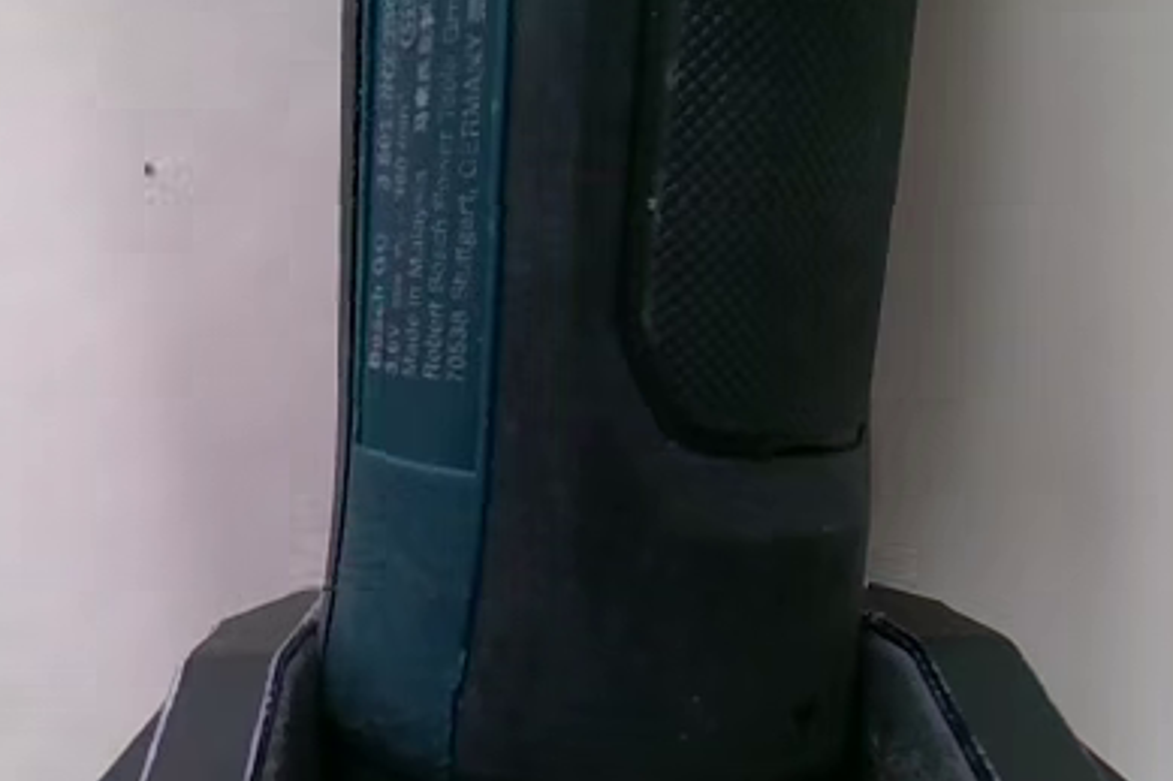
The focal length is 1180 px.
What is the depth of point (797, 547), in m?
0.072
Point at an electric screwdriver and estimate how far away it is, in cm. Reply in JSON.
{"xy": [625, 73], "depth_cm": 6.4}
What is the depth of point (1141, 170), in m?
0.089
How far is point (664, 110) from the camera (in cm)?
6.4
